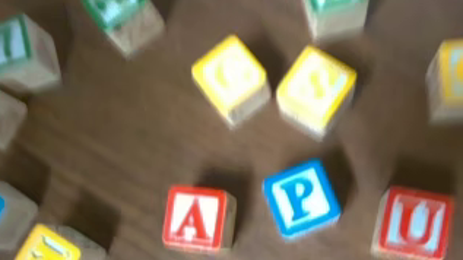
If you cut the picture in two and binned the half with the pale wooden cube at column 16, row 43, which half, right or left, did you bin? left
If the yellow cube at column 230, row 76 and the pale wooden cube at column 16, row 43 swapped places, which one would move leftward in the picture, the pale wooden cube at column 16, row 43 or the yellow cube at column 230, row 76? the yellow cube
